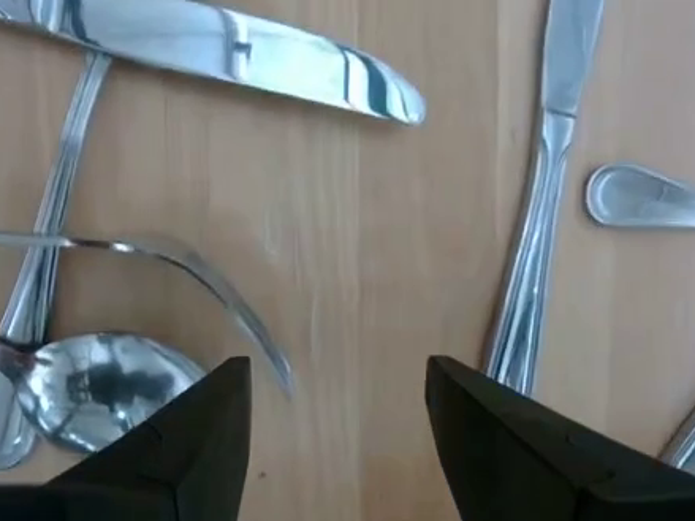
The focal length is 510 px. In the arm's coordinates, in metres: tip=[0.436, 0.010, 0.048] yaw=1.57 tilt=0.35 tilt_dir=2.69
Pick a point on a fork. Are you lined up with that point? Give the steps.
Fork: pixel (195, 266)
Where the gripper would land: (297, 343)
Gap right in the image ≈ -0.031 m
Gap up in the image ≈ 0.023 m
Image right, in the arm's axes = (cos(yaw), sin(yaw)) = (cos(1.57), sin(1.57)) = (0.001, 1.000)
Image up, in the arm's axes = (-sin(yaw), cos(yaw)) = (-1.000, 0.001)
Move = gap right × image right + gap up × image up = -0.031 × (0.001, 1.000) + 0.023 × (-1.000, 0.001) = (-0.023, -0.031) m
New position = tip + move = (0.436, 0.010) + (-0.023, -0.031) = (0.413, -0.021) m
Length of the move = √((-0.023)² + (-0.031)²) = 0.039 m
Lined up (within 0.02 m)? 0.039 ≥ 0.02, so no
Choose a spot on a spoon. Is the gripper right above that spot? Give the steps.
Spoon: pixel (89, 385)
Where the gripper would land: (297, 343)
Gap right in the image ≈ -0.060 m
Gap up in the image ≈ -0.010 m
Image right, in the arm's axes = (cos(yaw), sin(yaw)) = (cos(1.57), sin(1.57)) = (0.001, 1.000)
Image up, in the arm's axes = (-sin(yaw), cos(yaw)) = (-1.000, 0.001)
Move = gap right × image right + gap up × image up = -0.060 × (0.001, 1.000) + (-0.010) × (-1.000, 0.001) = (0.010, -0.060) m
New position = tip + move = (0.436, 0.010) + (0.010, -0.060) = (0.446, -0.050) m
Length of the move = √(0.010² + (-0.060)²) = 0.061 m
Lined up (within 0.02 m)? 0.061 ≥ 0.02, so no
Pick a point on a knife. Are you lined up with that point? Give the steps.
Knife: pixel (231, 53)
Where the gripper would land: (297, 343)
Gap right in the image ≈ -0.021 m
Gap up in the image ≈ 0.083 m
Image right, in the arm's axes = (cos(yaw), sin(yaw)) = (cos(1.57), sin(1.57)) = (0.001, 1.000)
Image up, in the arm's axes = (-sin(yaw), cos(yaw)) = (-1.000, 0.001)
Move = gap right × image right + gap up × image up = -0.021 × (0.001, 1.000) + 0.083 × (-1.000, 0.001) = (-0.083, -0.021) m
New position = tip + move = (0.436, 0.010) + (-0.083, -0.021) = (0.353, -0.011) m
Length of the move = √((-0.083)² + (-0.021)²) = 0.086 m
Lined up (within 0.02 m)? 0.086 ≥ 0.02, so no
